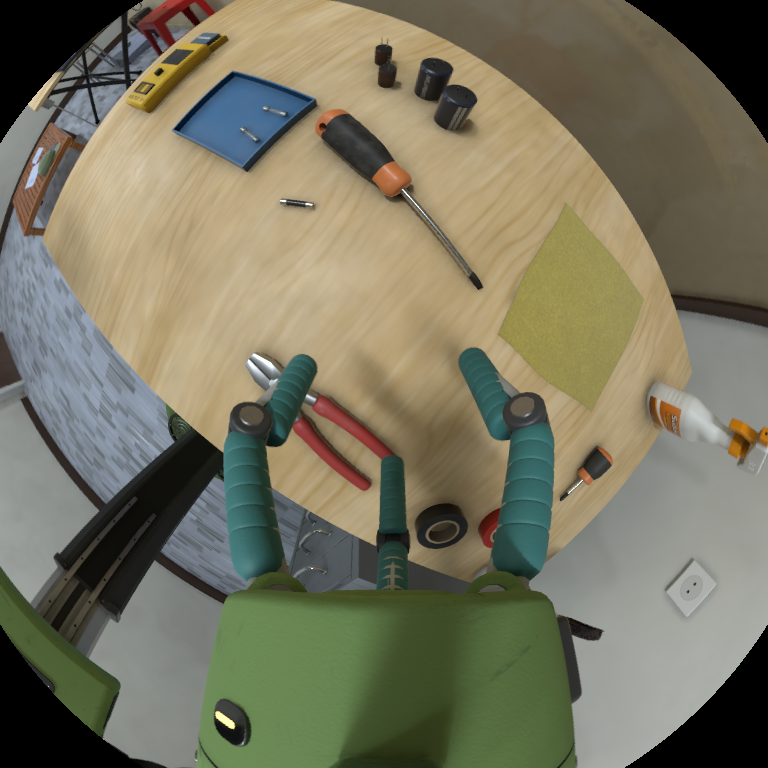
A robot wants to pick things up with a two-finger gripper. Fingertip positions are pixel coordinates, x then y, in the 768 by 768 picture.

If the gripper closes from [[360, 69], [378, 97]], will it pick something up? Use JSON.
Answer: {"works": false, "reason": "slips"}

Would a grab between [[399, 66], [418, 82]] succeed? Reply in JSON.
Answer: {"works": false, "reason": "misses"}

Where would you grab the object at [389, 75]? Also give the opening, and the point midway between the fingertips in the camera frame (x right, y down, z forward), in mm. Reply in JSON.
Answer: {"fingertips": [[373, 86], [398, 73]], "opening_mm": 37, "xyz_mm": [2, -307, 151]}

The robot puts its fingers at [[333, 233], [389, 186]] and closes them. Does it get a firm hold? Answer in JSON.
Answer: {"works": false, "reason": "finger_hits_object"}

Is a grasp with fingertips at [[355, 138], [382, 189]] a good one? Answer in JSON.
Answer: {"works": false, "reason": "too_narrow"}

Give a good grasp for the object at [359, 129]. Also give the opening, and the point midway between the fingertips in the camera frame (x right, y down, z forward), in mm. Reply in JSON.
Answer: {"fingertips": [[362, 189], [391, 146]], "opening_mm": 54, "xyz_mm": [-6, -187, 184]}

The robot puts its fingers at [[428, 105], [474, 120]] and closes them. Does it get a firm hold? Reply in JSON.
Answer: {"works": true}

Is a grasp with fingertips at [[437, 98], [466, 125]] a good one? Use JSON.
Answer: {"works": true}

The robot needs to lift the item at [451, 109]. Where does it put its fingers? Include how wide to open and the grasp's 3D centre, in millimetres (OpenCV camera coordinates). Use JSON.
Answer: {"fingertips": [[426, 101], [477, 122]], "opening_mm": 52, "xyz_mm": [64, -254, 158]}

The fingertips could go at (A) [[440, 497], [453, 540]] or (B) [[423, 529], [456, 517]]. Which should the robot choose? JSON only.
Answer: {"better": "A", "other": "too_narrow"}

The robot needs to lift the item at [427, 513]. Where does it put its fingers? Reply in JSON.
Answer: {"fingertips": [[407, 533], [472, 511]]}

